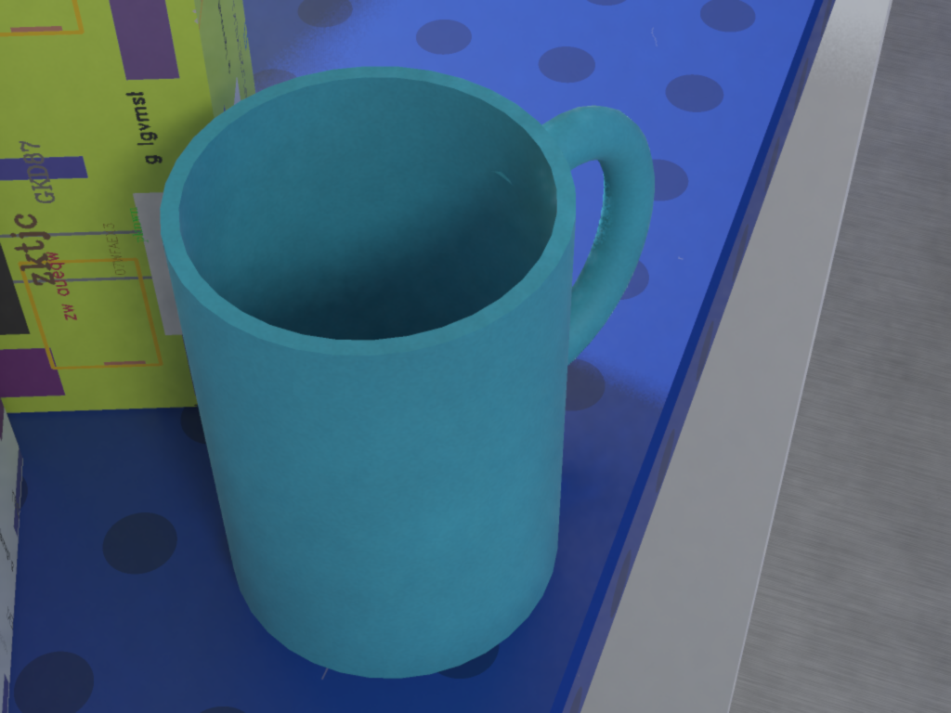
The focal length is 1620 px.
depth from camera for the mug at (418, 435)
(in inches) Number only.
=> 10.0
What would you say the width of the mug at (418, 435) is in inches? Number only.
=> 2.7
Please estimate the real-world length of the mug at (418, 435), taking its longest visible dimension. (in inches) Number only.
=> 4.5
